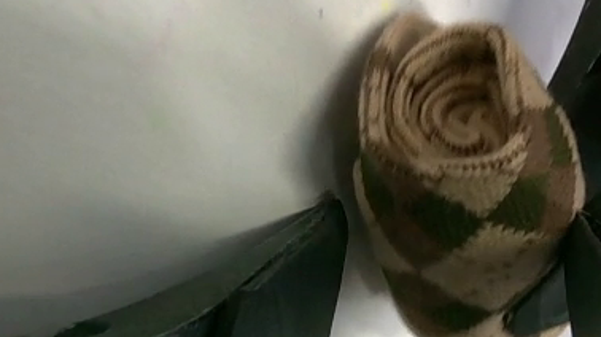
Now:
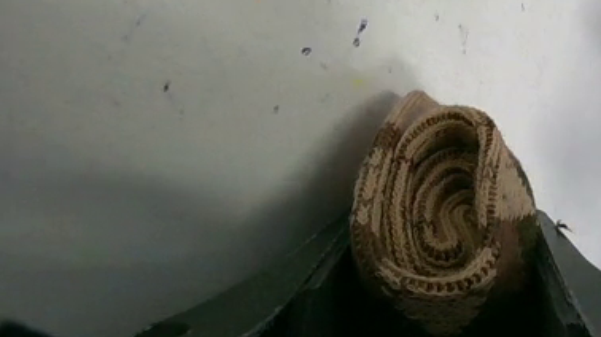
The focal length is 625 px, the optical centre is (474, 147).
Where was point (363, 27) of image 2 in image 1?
out of view
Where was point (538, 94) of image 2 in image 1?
hidden
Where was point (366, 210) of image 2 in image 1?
moved
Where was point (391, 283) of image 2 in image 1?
moved
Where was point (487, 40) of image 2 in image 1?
out of view
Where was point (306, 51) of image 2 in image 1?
out of view
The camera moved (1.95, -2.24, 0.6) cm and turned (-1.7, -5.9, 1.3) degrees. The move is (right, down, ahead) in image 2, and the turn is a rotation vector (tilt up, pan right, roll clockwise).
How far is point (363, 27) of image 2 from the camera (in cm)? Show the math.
Match in image 1: out of view, so can't triangulate
Estimated depth ≈ 13.8 cm
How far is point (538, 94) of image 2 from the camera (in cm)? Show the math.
Match in image 1: hidden, so can't triangulate
Estimated depth ≈ 23.1 cm
